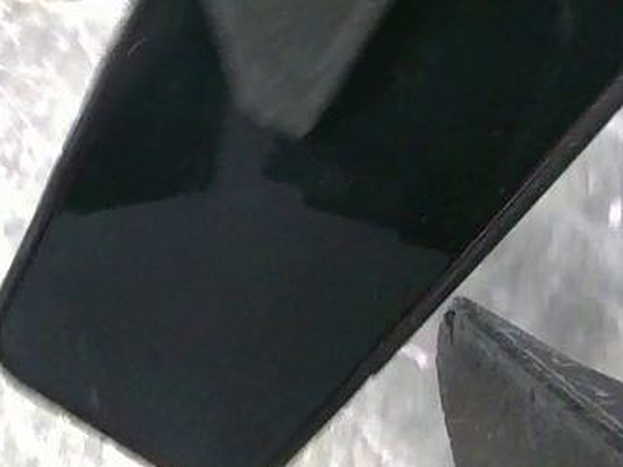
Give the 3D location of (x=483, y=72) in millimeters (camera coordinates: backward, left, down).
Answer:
(-133, -27, -26)

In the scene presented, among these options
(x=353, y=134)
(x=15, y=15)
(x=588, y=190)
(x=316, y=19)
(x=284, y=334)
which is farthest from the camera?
(x=15, y=15)

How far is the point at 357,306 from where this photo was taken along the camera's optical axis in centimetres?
15.7

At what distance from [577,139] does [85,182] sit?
0.090m

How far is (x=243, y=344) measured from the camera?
0.167 metres

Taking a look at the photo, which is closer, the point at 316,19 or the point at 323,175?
the point at 316,19

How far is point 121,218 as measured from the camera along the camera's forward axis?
0.159 metres

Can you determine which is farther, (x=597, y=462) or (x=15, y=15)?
(x=15, y=15)

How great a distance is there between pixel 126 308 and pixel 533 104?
0.090 metres

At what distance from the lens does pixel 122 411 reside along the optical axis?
180 millimetres

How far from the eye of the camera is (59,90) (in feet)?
1.478

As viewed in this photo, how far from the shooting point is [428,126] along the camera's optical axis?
139mm

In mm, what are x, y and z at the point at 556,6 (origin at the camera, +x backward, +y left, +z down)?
(-124, -36, -34)

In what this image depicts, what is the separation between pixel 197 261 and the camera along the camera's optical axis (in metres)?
0.160

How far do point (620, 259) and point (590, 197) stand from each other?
2.7 cm

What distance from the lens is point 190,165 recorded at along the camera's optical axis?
0.151 meters

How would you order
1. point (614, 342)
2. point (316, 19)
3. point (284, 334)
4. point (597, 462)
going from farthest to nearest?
point (614, 342), point (284, 334), point (316, 19), point (597, 462)

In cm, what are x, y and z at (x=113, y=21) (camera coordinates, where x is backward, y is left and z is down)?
(-45.4, 11.4, -12.2)

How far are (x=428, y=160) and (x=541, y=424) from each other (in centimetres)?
5.4

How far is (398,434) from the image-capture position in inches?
12.63

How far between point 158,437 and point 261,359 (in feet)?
0.114

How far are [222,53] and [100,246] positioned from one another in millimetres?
49

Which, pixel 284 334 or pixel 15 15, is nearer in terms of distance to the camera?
pixel 284 334
